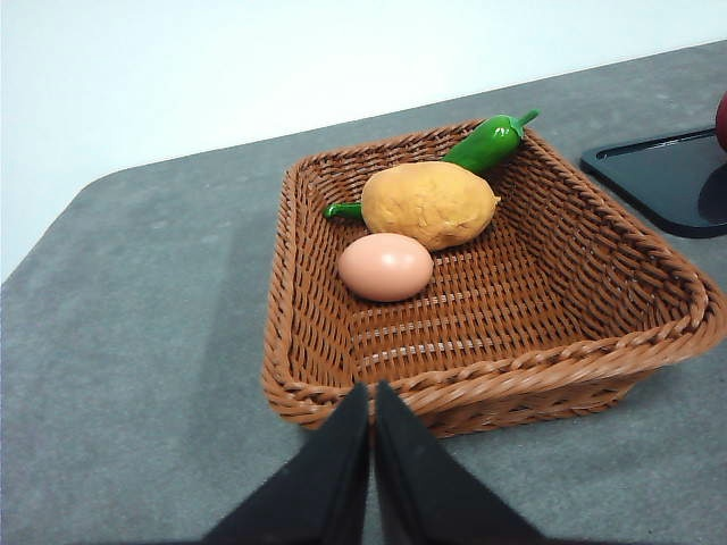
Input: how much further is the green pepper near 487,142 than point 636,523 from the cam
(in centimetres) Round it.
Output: around 18cm
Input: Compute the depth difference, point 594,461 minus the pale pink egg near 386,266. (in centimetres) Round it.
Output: around -8cm
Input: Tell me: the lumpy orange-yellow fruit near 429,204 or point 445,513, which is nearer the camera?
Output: point 445,513
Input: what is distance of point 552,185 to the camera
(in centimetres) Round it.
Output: around 34cm
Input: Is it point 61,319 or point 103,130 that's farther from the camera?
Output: point 103,130
